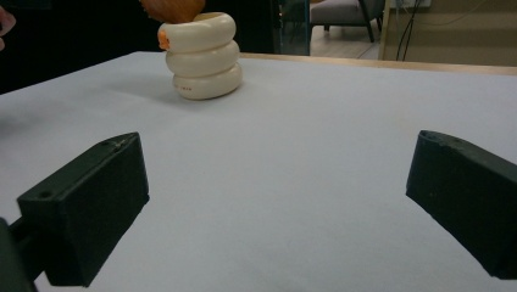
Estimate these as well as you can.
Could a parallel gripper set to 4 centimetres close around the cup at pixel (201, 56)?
No.
